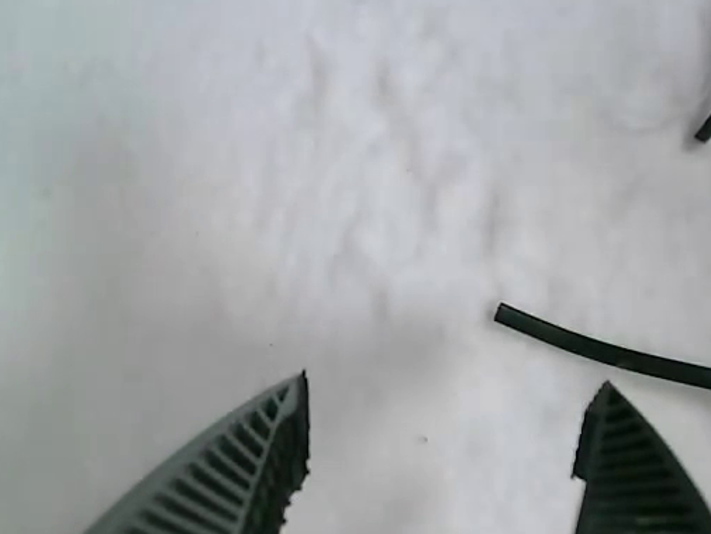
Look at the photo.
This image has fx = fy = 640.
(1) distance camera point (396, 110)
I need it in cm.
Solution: 17.0 centimeters, roughly.
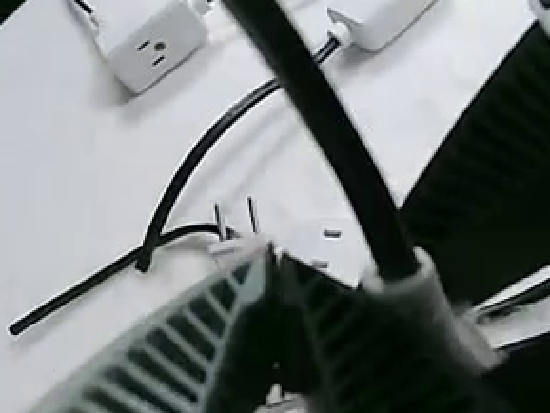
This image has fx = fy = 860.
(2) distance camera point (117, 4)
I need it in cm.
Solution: 39.5 centimeters, roughly.
